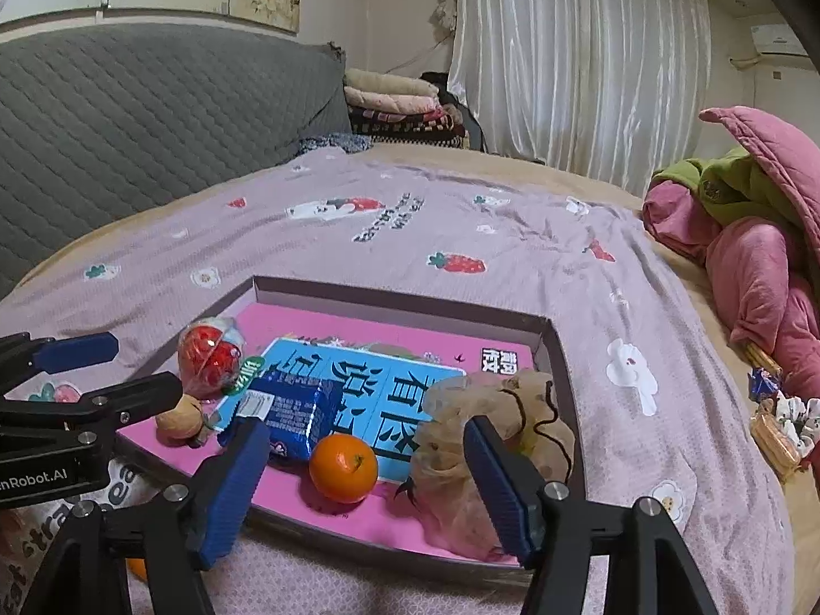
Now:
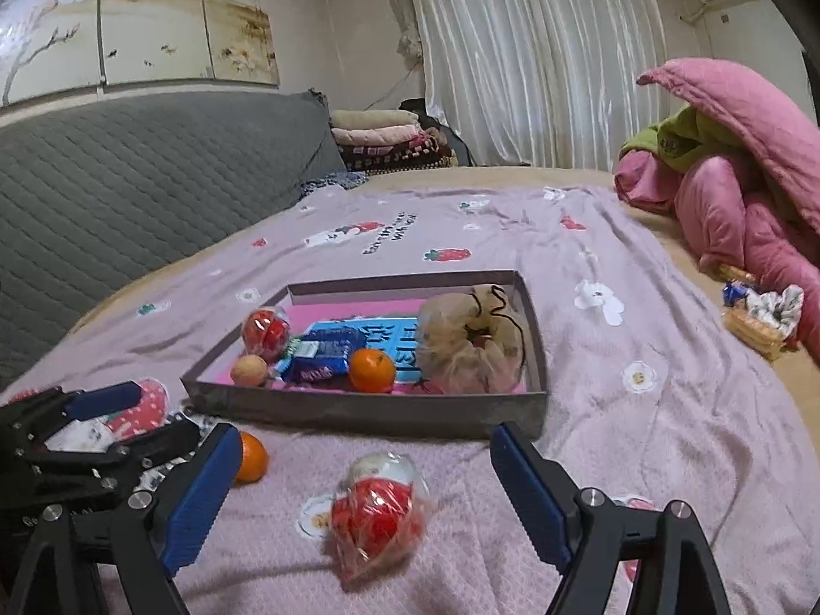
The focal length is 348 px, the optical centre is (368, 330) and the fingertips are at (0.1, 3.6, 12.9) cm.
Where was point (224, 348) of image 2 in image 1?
[162, 361]
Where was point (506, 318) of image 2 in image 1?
[556, 445]
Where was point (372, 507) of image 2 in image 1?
out of view
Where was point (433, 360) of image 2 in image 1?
[436, 482]
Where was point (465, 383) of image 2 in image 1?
[474, 521]
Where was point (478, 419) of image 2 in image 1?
[481, 578]
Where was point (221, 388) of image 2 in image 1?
[136, 448]
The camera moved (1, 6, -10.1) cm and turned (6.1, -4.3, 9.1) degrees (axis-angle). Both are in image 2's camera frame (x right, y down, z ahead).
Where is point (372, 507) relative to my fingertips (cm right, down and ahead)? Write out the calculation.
In image 1: out of view, so can't triangulate
Depth ≈ 14.2 cm
Right of the camera ≈ 0.2 cm
Down from the camera ≈ 7.9 cm
From the fingertips = (right, down, depth) - fingertips = (0.2, 7.9, 14.2) - (0.1, 3.6, 12.9) = (0.1, 4.3, 1.3) cm
If I closed now, would that point be between the fingertips? no
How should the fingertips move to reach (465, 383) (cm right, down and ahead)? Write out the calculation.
In image 1: (474, 521)
Lens distortion: too large to triangulate
Depth ≈ 22.3 cm
Right of the camera ≈ 6.4 cm
Down from the camera ≈ 3.5 cm
From the fingertips = (right, down, depth) - fingertips = (6.4, 3.5, 22.3) - (0.1, 3.6, 12.9) = (6.3, -0.1, 9.4) cm
If I closed now, would that point be between the fingertips? no
